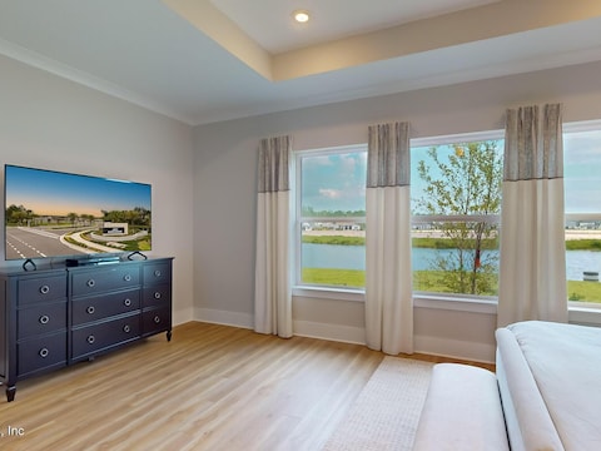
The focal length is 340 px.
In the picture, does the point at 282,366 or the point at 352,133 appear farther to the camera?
the point at 352,133

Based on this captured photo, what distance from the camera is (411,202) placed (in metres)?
3.47

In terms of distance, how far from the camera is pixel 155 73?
3.28m

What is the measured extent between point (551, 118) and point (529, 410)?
2.67 meters

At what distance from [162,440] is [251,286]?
90.2 inches

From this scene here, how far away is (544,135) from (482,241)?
1054mm

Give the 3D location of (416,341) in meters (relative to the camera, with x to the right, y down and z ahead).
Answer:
(1.16, 1.15, 3.37)

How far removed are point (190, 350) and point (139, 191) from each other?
1.74m

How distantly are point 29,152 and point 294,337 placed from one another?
10.1 ft

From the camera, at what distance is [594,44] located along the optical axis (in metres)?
2.63

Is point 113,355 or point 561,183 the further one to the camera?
point 113,355

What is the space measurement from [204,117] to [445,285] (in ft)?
11.6

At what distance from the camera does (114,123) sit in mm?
3664

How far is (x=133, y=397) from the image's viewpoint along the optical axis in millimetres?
2521

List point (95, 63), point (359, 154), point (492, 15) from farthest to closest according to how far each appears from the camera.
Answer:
point (359, 154) > point (95, 63) > point (492, 15)

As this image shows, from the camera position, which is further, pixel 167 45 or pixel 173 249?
pixel 173 249

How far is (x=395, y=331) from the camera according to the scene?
334 cm

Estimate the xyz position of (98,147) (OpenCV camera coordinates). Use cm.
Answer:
(-205, -80, 352)

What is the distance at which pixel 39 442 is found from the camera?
78.6 inches

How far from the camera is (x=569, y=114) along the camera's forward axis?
2.82 meters

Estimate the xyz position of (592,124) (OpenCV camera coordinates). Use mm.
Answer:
(2467, -849, 2816)

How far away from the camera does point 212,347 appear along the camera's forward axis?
3561 mm

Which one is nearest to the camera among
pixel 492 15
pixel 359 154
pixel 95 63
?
pixel 492 15
